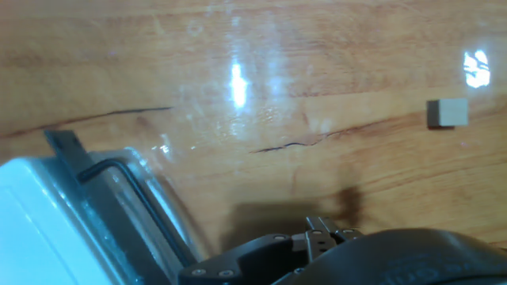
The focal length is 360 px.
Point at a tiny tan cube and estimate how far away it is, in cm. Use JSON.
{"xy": [447, 110], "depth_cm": 38.7}
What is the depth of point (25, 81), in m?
0.40
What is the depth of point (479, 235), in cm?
42.3
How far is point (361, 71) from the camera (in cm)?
41.0
